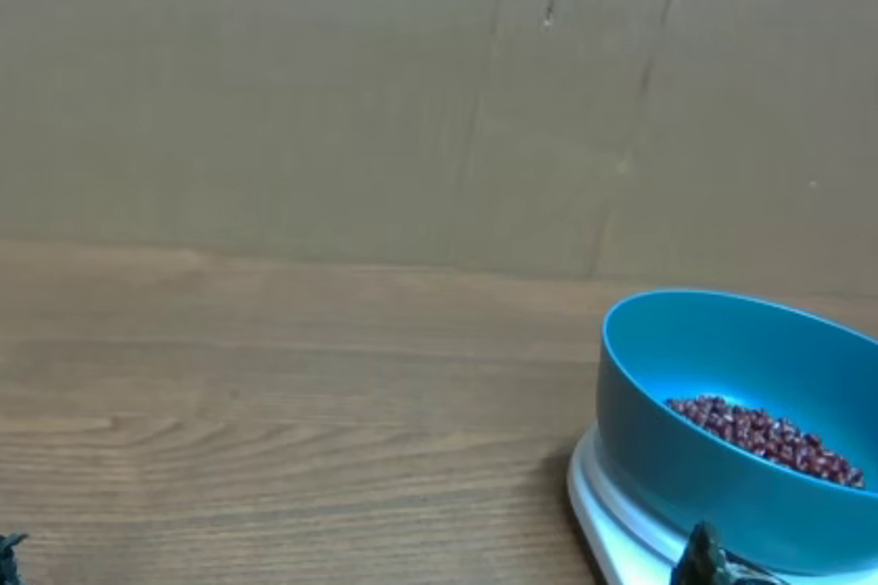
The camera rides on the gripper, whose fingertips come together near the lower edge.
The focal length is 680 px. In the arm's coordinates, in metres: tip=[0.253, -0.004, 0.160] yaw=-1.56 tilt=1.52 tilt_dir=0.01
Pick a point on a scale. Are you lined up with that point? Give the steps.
Scale: pixel (626, 552)
Spot straight below the gripper: below the picture
Error right in the picture: about 0.145 m
Error up in the picture: about 0.157 m
Picture right, in the arm's axes = (cos(yaw), sin(yaw)) = (cos(-1.56), sin(-1.56)) = (0.011, -1.000)
Picture up, in the arm's axes = (-sin(yaw), cos(yaw)) = (1.000, 0.011)
Move = error right * picture right + error up * picture up = 0.145 * (0.011, -1.000) + 0.157 * (1.000, 0.011) = (0.159, -0.143) m
New position = tip + move = (0.253, -0.004) + (0.159, -0.143) = (0.412, -0.147) m
Distance to move = sqrt(0.159^2 + (-0.143)^2) = 0.214 m
Lined up (within 0.02 m)? 0.214 >= 0.02, so no
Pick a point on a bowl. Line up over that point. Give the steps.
Bowl: pixel (793, 435)
Spot straight below the gripper: below the picture
Error right in the picture: about 0.241 m
Error up in the picture: about 0.212 m
Picture right, in the arm's axes = (cos(yaw), sin(yaw)) = (cos(-1.56), sin(-1.56)) = (0.011, -1.000)
Picture up, in the arm's axes = (-sin(yaw), cos(yaw)) = (1.000, 0.011)
Move = error right * picture right + error up * picture up = 0.241 * (0.011, -1.000) + 0.212 * (1.000, 0.011) = (0.215, -0.239) m
New position = tip + move = (0.253, -0.004) + (0.215, -0.239) = (0.468, -0.243) m
Distance to move = sqrt(0.215^2 + (-0.239)^2) = 0.321 m
Already lined up (within 0.02 m)? 0.321 >= 0.02, so no
